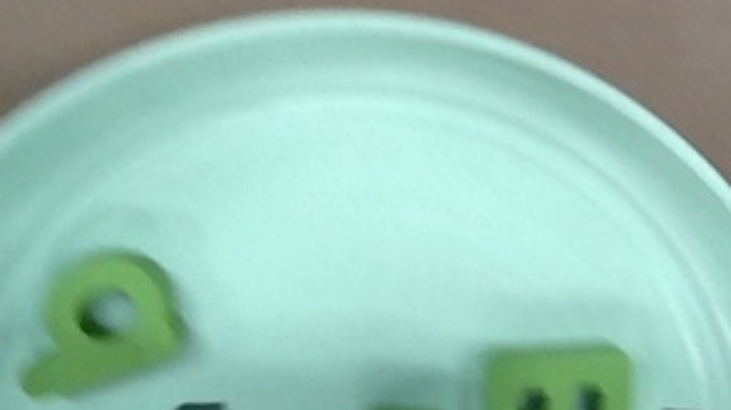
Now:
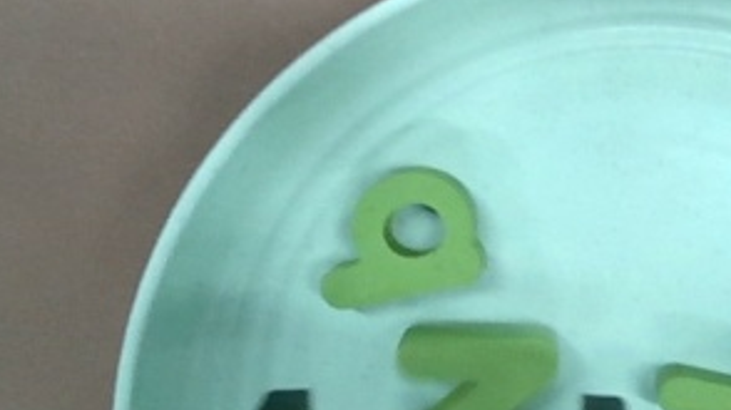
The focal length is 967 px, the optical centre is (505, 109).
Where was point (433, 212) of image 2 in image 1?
[127, 294]
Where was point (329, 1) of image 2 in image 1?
[10, 96]
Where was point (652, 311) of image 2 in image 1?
[352, 362]
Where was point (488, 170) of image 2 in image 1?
[180, 246]
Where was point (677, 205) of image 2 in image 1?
[364, 260]
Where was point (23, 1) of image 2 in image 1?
out of view
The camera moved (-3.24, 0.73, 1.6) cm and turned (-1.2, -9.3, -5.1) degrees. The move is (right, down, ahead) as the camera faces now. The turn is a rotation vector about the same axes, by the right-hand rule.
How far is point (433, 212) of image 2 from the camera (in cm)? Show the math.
In image 1: (127, 294)
Lens distortion: small
Corrected for the turn = (127, 294) rotated by (1.2, 9.3, 5.1) degrees = (286, 239)
Shift in x = 286 - 433 = -147 px
Pixels from centre = 286 - 505 = -219 px
Depth = (focal length × move right - pixels from centre × move ahead) / shift = (967 × (-3.24) - (-219) × 1.6) / (-147) = (-3133.08 - (-350.4)) / (-147) = -2782.68 / (-147) = 18.9 cm
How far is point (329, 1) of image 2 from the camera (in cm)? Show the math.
In image 1: (10, 96)
Lens distortion: small
Corrected for the turn = (10, 96) rotated by (1.2, 9.3, 5.1) degrees = (198, 43)
Shift in x = 198 - 329 = -131 px
Pixels from centre = 198 - 505 = -307 px
Depth = (focal length × move right - pixels from centre × move ahead) / shift = (967 × (-3.24) - (-307) × 1.6) / (-131) = (-3133.08 - (-491.2)) / (-131) = -2641.88 / (-131) = 20.2 cm
